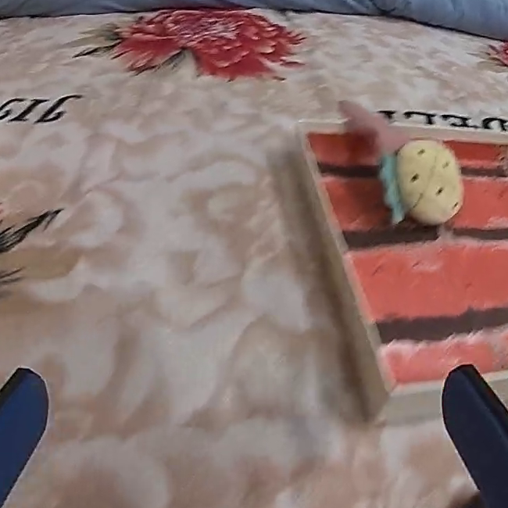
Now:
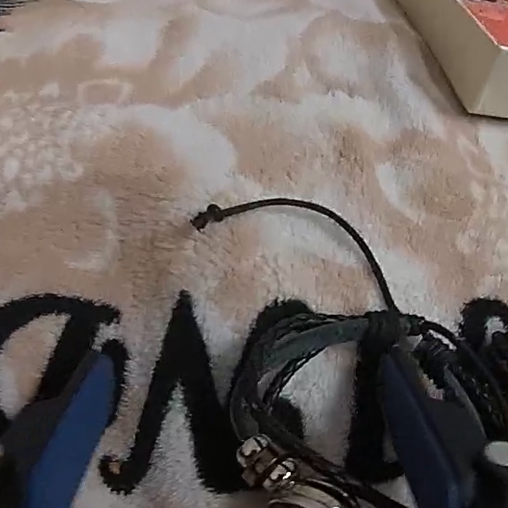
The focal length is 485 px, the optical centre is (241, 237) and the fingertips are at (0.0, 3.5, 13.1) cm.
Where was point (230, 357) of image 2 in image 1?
out of view
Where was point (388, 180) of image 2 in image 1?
[285, 506]
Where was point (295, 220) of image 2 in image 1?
out of view
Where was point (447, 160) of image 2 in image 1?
[338, 484]
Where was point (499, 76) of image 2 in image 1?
[395, 404]
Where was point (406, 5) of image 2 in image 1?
[336, 284]
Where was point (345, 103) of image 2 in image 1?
[259, 434]
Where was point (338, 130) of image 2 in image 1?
[248, 466]
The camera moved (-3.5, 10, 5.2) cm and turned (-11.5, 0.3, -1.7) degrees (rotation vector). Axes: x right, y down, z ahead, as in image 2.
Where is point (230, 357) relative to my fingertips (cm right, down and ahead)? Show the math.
Same point in image 1: out of view, so can't triangulate
Depth ≈ 12.0 cm
Right of the camera = (x - centre x) * depth / focal length = (230 - 241) * 12.0 / 485 = -0.3 cm
Down from the camera = (y - centre y) * depth / focal length = (357 - 237) * 12.0 / 485 = 3.0 cm
From the fingertips = (right, down, depth) - fingertips = (-0.3, 3.0, 12.0) - (0.0, 3.5, 13.1) = (-0.3, -0.5, -1.1) cm
Between the fingers? yes
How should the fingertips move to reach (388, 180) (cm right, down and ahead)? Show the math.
Same point in image 1: (285, 506)
Lens distortion: too large to triangulate
Depth ≈ 16.1 cm
Right of the camera ≈ 5.0 cm
Down from the camera ≈ -2.0 cm
From the fingertips = (right, down, depth) - fingertips = (5.0, -2.0, 16.1) - (0.0, 3.5, 13.1) = (5.0, -5.5, 3.0) cm
Between the fingers? no
